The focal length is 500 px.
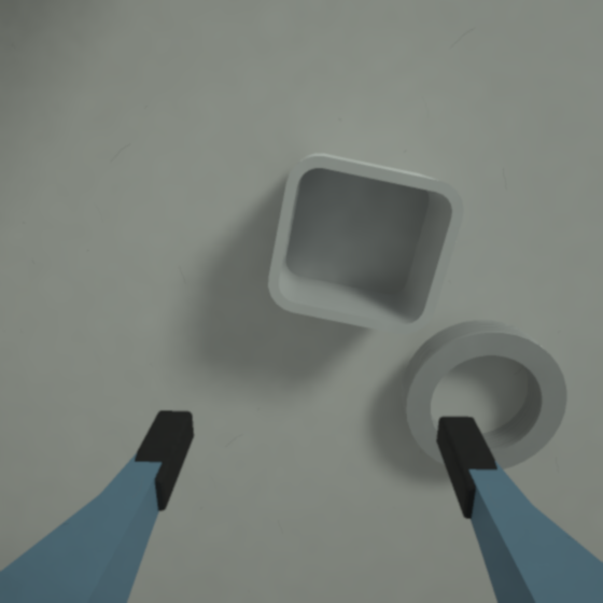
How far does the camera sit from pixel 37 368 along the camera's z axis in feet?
1.24

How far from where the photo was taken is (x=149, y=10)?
0.30 meters

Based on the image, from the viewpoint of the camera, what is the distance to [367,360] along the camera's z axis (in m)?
0.37

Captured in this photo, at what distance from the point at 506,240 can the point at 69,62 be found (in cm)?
30.2

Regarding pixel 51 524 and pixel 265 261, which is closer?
pixel 265 261

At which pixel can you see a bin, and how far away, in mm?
(363, 243), 337 mm

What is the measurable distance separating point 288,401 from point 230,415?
0.05 meters

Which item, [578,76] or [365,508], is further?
[365,508]

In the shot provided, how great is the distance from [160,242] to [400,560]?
32.3 cm

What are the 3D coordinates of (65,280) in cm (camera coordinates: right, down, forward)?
(-16.8, -1.5, 35.5)

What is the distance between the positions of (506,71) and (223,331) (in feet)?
0.82

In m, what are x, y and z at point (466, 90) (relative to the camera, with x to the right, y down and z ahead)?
(0.102, -0.130, 0.308)

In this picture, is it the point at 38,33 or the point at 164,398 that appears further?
the point at 164,398

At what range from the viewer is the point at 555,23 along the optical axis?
0.30m

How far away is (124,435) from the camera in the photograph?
39.3 cm

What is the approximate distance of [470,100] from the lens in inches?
12.21

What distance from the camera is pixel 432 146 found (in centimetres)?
31.9

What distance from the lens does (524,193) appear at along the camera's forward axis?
326 millimetres
